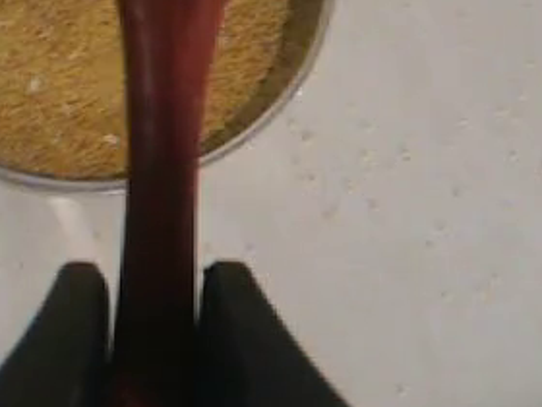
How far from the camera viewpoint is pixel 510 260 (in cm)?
33.2

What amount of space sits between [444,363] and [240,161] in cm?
9.0

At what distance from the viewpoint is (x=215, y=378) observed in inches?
3.90

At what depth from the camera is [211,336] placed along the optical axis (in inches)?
4.01

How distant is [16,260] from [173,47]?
0.197 meters

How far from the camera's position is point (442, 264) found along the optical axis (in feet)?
1.065

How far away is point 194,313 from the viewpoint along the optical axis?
10.7 cm

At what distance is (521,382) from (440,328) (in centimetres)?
3.1

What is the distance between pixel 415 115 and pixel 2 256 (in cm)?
14.4

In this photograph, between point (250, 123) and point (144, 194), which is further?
point (250, 123)

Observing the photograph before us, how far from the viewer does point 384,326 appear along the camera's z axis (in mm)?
316

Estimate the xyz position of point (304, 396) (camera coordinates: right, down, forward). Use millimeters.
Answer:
(3, 17, 90)

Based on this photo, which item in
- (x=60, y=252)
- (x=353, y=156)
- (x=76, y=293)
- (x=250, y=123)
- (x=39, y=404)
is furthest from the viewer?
(x=353, y=156)

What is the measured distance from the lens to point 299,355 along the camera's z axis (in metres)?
0.097

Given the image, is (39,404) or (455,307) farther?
(455,307)

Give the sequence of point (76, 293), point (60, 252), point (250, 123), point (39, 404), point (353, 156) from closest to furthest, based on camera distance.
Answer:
point (39, 404), point (76, 293), point (250, 123), point (60, 252), point (353, 156)

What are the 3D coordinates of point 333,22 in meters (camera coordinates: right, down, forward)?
(0.022, -0.061, 0.323)

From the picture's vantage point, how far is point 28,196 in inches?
11.23

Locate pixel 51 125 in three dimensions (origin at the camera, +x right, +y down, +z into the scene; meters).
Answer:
(-0.057, -0.020, 0.244)

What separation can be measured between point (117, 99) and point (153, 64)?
15.5 centimetres

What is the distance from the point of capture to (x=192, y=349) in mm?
107
